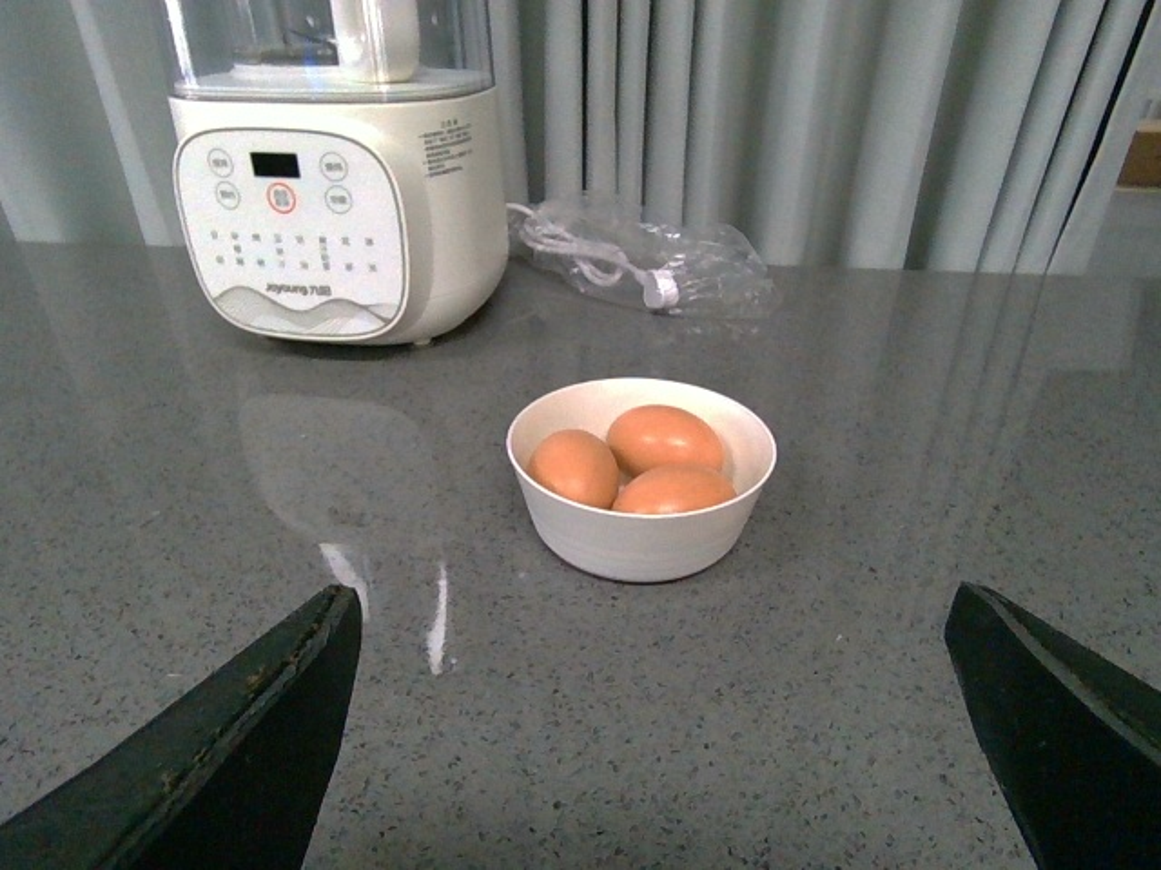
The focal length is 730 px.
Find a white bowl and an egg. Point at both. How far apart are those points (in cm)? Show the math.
White bowl: pixel (630, 548), depth: about 28.9 cm
Egg: pixel (574, 466), depth: about 31.4 cm
Offset in the image plane: about 3.9 cm
Depth offset = 31.4 - 28.9 = 2.5 cm
Straight-line distance = sqrt(offset in the image plane^2 + depth offset^2) = sqrt(3.9^2 + 2.5^2) = 4.6 cm
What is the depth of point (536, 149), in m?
0.690
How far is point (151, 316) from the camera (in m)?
0.588
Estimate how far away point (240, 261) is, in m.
0.464
